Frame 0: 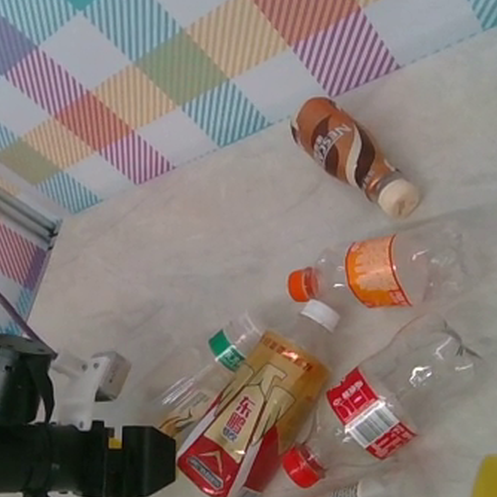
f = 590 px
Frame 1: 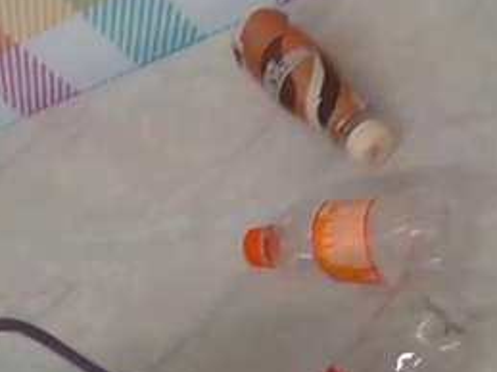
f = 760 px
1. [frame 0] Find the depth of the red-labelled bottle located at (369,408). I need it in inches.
15.7
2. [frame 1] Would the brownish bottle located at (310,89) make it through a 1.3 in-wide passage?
No
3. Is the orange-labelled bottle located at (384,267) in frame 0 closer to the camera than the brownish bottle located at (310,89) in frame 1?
Yes
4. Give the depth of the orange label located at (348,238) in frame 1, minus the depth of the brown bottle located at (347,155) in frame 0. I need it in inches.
-2.9
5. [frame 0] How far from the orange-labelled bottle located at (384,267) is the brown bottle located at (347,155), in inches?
5.8
